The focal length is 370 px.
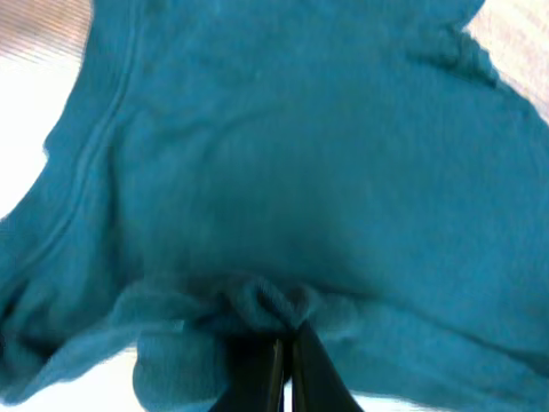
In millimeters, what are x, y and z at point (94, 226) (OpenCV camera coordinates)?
(-90, 10, 189)

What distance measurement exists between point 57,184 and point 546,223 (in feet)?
1.275

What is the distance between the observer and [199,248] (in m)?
0.211

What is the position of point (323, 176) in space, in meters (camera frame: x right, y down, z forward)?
(0.032, -0.019, 0.239)

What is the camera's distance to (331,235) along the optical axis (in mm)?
243

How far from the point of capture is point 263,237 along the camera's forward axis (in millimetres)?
226

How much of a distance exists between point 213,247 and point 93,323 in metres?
0.070

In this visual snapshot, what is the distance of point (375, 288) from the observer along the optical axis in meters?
0.260

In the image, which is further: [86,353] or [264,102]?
[264,102]

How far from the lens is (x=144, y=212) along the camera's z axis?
20.0cm

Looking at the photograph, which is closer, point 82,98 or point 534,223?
point 82,98

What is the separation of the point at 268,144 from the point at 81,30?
10.9 centimetres

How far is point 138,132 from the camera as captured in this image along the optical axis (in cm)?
19.4

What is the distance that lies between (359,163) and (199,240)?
11.7 centimetres

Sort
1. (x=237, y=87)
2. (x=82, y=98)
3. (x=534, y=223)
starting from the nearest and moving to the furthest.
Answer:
(x=82, y=98)
(x=237, y=87)
(x=534, y=223)

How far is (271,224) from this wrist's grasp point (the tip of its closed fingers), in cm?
13.5

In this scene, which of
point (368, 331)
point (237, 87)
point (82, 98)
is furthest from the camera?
point (368, 331)

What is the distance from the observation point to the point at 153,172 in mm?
200

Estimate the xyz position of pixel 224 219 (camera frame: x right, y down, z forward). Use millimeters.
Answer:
(-28, 8, 217)

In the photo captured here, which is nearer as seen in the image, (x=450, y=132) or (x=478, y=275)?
(x=450, y=132)

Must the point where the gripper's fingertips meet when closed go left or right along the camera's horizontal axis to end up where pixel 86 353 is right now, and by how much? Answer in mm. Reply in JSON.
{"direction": "left", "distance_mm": 94}

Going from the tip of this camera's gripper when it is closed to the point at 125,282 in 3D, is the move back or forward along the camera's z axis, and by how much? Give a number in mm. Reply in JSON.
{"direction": "forward", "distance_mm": 101}

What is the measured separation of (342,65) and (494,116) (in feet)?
0.479

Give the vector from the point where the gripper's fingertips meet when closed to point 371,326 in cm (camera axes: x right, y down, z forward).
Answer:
(6.5, 5.1, 16.2)

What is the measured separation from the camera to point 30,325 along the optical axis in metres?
0.181

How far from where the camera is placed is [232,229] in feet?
0.717

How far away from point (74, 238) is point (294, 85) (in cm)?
14.7
